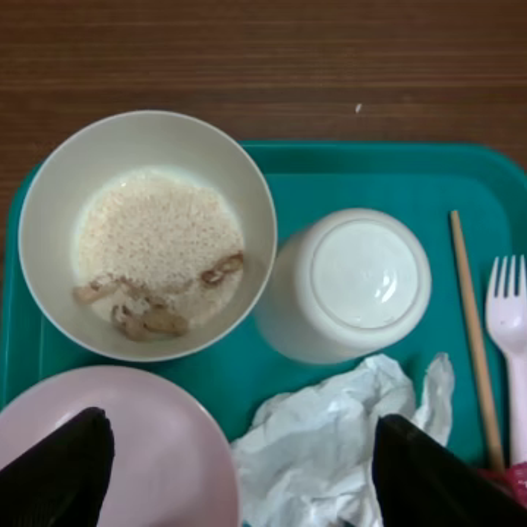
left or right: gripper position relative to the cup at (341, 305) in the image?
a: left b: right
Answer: a
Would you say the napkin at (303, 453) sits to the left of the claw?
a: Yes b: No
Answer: b
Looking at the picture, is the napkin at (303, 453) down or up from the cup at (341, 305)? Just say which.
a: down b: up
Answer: a
